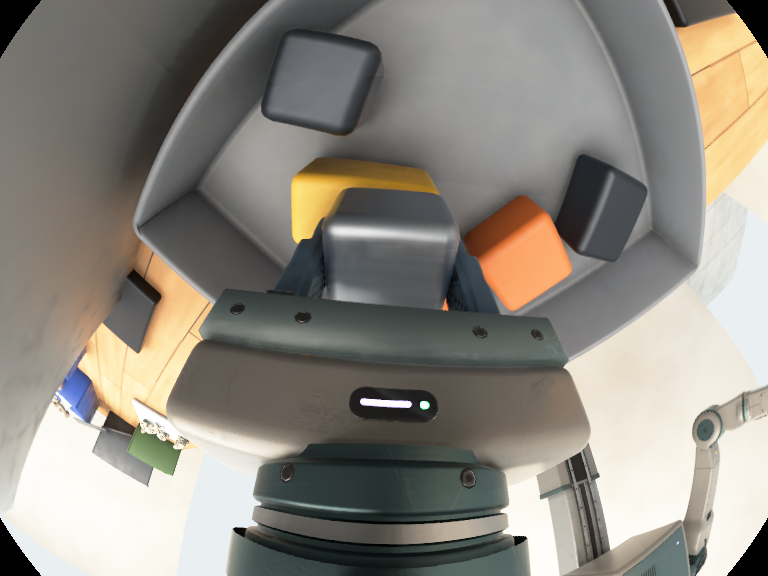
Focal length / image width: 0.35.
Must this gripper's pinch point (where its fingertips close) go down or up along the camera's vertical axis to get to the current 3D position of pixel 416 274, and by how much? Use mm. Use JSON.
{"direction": "down", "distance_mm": 25}

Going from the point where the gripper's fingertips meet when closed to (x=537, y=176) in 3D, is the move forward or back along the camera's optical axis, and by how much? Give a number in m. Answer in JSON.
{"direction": "forward", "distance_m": 0.026}

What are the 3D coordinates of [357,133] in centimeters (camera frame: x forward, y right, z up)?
(17.4, -1.9, 11.3)

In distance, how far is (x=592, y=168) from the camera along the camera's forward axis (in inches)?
5.90

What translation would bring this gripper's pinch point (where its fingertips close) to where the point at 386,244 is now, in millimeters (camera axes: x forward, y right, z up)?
(-53, -2, -14)

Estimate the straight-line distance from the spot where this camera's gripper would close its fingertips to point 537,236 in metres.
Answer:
0.106

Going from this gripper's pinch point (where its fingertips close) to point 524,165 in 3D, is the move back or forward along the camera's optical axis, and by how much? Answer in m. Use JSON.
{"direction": "forward", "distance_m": 0.022}

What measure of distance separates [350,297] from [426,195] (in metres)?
0.064

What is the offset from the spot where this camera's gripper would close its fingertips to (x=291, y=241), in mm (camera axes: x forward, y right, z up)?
(70, -86, 11)

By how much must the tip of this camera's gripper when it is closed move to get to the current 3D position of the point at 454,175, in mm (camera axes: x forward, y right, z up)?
(32, 52, 56)

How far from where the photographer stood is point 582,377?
1316mm

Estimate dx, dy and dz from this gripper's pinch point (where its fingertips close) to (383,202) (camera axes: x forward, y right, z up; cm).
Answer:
(-4.3, -0.3, 0.7)

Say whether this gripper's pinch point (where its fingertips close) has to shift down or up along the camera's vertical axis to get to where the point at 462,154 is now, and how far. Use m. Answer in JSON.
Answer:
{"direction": "up", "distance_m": 0.070}

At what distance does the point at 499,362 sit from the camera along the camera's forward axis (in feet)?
0.217

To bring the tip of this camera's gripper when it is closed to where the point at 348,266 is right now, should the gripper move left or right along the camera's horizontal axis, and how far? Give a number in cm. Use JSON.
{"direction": "left", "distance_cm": 1.8}

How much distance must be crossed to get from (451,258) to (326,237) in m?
0.054

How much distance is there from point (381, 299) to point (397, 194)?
0.173 ft

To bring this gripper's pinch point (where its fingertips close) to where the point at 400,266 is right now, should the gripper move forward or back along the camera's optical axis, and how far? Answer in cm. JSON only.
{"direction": "back", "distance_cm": 4.6}

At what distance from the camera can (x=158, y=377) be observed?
0.444 meters

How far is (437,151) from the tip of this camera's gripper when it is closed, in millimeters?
83
